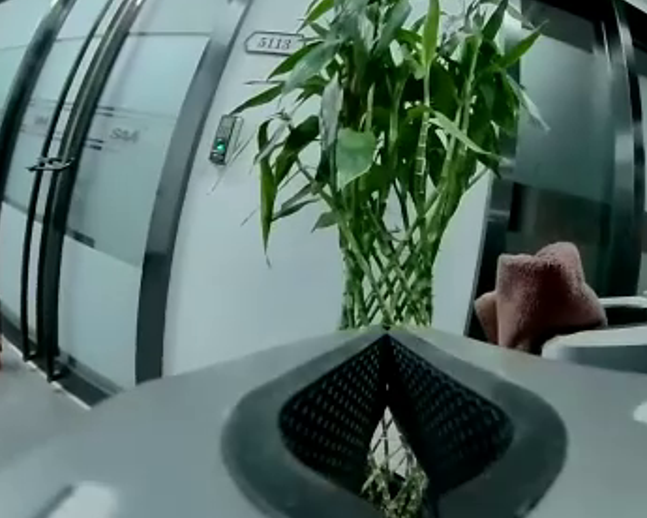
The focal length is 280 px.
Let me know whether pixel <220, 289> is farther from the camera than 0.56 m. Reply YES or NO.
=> YES
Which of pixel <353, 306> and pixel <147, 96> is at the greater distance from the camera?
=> Pixel <147, 96>
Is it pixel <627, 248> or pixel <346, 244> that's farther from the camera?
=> Pixel <627, 248>
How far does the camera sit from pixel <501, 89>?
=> Around 0.408 m
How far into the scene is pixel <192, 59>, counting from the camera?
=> Around 1.054 m
